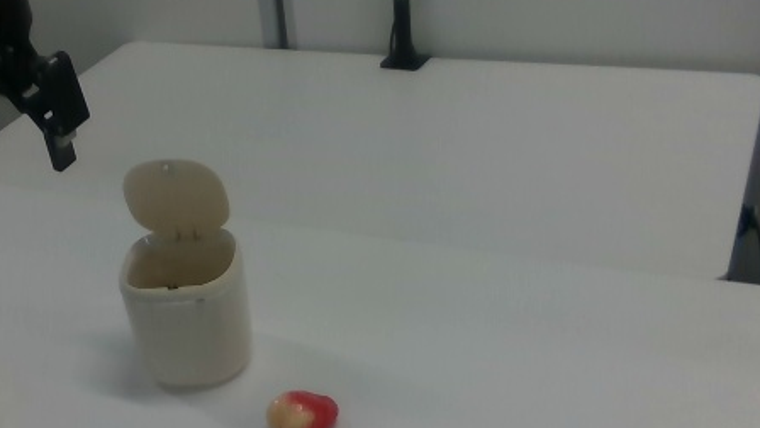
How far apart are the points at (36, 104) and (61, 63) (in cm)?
4.6
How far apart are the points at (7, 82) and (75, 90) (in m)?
0.053
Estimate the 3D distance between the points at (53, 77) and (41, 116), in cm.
4.3
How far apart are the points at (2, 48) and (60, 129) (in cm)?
7.4
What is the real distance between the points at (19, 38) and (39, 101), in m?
0.054
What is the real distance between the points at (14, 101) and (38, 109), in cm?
1.9
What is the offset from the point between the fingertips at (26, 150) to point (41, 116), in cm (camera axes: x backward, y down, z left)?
6.6, -1.9, -2.7
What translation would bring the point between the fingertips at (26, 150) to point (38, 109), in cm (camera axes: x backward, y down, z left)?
6.6, -2.4, -2.4
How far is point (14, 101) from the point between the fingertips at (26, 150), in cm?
7.5
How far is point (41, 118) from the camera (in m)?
0.806
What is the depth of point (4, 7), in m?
0.755
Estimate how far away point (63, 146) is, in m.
0.825
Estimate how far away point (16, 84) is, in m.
0.798
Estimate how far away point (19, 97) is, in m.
0.798
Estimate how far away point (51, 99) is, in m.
0.782
